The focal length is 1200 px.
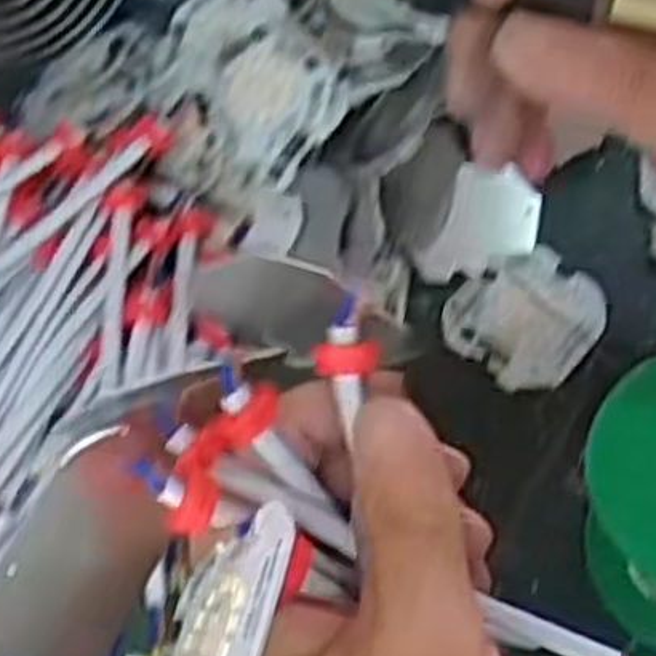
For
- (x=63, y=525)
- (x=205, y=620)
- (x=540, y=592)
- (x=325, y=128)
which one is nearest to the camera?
(x=205, y=620)

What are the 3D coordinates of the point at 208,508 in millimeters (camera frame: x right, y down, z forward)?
(-23, 35, 238)

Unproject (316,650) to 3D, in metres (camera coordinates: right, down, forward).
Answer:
(-0.002, 0.061, 0.228)

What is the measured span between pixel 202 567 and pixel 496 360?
183 millimetres

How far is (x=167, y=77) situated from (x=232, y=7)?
0.115 ft

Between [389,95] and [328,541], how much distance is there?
8.23 inches

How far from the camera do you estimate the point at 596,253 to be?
1.337 feet

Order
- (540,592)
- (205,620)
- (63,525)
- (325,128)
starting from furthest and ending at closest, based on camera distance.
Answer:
(325,128)
(540,592)
(63,525)
(205,620)

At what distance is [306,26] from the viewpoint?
420mm

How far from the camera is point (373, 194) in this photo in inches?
16.09

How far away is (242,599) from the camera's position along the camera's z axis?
8.38 inches

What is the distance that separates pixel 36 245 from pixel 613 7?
215 millimetres

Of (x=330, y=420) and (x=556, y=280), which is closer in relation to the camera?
(x=330, y=420)

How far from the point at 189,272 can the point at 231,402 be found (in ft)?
0.551

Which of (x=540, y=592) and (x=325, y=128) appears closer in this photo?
(x=540, y=592)

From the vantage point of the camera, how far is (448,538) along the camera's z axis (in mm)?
233

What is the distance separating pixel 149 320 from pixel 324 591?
6.79 inches

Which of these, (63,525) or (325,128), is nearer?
(63,525)

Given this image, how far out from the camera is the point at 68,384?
39.3 cm

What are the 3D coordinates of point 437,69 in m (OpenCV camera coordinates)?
(0.038, -0.089, 0.413)

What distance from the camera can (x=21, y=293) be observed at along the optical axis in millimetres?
403

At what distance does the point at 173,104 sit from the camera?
422mm

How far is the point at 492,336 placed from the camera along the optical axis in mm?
400
